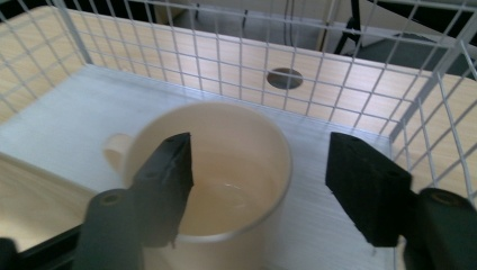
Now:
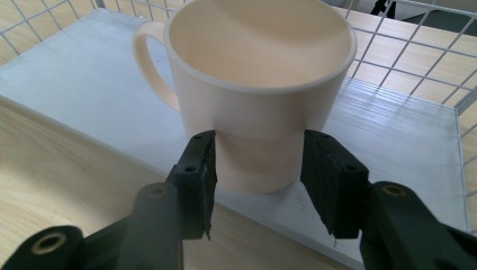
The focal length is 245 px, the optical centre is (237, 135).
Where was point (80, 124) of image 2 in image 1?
[72, 173]
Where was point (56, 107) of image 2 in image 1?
[51, 159]
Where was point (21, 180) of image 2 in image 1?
[20, 228]
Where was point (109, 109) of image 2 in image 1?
[97, 158]
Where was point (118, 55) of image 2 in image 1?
[105, 108]
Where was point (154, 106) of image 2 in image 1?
hidden
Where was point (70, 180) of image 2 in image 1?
[64, 224]
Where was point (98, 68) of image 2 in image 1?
[87, 121]
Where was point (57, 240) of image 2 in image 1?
on the gripper
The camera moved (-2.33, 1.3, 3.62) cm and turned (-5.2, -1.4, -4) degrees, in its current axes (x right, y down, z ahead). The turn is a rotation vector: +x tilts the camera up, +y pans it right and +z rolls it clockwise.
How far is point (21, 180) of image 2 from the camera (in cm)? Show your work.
Match in image 1: (20, 228)
Lens distortion: small
Without the rotation = (20, 228) rotated by (5.2, 1.4, 4) degrees = (31, 187)
Disparity in x = 31 - 21 = 10 px
Pixels from centre = 31 - 237 = -206 px
Depth = (focal length · move right - pixels from centre · move ahead) / disparity = (245 · (-2.33) - (-206) · 3.62) / 10 = (-570.85 - (-745.72)) / 10 = 174.87 / 10 = 17.5 cm
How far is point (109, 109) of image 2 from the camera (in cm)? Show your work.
Match in image 1: (97, 158)
Lens distortion: small
Without the rotation = (97, 158) rotated by (5.2, 1.4, 4) degrees = (105, 126)
Disparity in y = 126 - 109 = 17 px
Pixels from centre = 126 - 135 = -9 px
Depth = (focal length · move down - pixels from centre · move ahead) / disparity = (245 · 1.3 - (-9) · 3.62) / 17 = (318.5 - (-32.58)) / 17 = 351.08 / 17 = 20.7 cm
